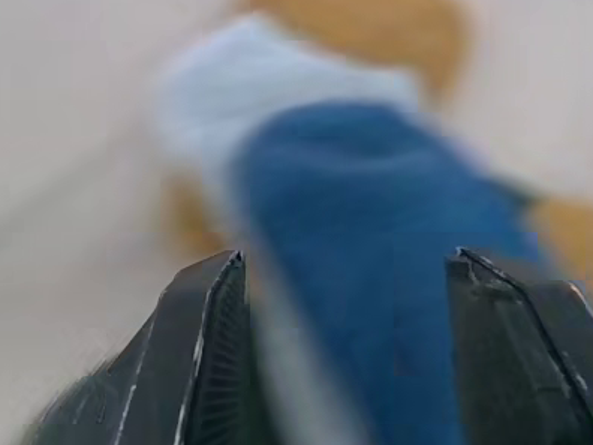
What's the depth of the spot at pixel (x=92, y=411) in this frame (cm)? 6.2 centimetres
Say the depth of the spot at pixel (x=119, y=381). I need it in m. 0.065 metres
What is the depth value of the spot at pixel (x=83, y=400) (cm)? 6.6 centimetres
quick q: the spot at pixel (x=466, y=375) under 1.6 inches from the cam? no
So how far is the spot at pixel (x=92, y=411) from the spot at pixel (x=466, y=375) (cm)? 5.2 centimetres
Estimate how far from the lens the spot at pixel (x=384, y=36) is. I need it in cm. 23.1 centimetres
